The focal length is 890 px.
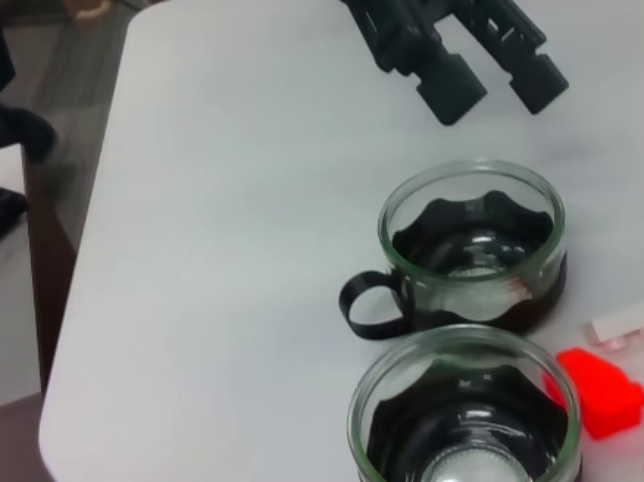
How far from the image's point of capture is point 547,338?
1.190 feet

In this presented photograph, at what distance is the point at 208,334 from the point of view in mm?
408

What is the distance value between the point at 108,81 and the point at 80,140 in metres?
0.222

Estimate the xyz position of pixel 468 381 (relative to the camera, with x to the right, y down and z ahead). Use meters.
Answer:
(0.053, 0.051, 0.324)

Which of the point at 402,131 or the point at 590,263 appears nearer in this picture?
the point at 590,263

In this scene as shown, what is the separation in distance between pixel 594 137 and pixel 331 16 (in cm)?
22.5

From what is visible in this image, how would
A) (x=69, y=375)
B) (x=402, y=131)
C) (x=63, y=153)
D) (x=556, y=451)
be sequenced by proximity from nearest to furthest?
(x=556, y=451) < (x=69, y=375) < (x=402, y=131) < (x=63, y=153)

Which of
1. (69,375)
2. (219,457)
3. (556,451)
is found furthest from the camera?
(69,375)

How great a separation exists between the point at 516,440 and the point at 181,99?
1.083ft

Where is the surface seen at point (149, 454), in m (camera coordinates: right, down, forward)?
(-0.069, 0.086, 0.364)

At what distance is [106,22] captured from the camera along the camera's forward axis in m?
2.343

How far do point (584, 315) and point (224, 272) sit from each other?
172 millimetres

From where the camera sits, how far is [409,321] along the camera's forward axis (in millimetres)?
372

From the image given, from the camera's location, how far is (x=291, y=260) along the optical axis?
0.431 meters

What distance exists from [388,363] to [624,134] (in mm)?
212

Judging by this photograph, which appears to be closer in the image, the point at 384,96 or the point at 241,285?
the point at 241,285

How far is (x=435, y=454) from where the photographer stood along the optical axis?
0.331 m

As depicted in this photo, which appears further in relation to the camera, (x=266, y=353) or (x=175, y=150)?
(x=175, y=150)

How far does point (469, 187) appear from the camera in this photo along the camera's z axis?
0.386 metres

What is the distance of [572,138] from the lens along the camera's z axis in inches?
17.89

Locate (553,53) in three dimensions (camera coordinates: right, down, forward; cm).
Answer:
(13.5, -11.0, 51.6)

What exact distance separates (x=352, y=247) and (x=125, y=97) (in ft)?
0.741

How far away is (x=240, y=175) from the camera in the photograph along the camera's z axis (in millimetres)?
491
